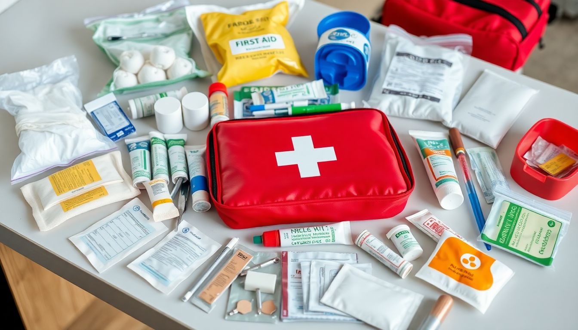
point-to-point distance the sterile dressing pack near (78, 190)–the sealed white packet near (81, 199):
0.010 metres.
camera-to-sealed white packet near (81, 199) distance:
0.830 metres.
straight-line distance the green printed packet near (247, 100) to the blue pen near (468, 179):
0.278 metres.
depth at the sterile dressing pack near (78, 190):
0.831 metres.
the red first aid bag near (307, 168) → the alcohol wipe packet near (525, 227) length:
0.237 metres.
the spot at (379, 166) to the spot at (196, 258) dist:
0.213 metres.
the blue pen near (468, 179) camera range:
0.867 metres.
